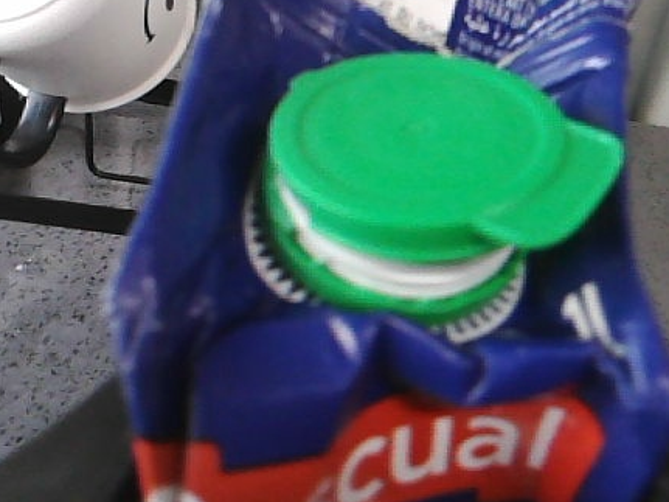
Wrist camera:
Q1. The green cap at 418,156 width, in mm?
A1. 32 mm

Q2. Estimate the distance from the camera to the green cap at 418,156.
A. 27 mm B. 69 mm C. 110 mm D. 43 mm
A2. B.

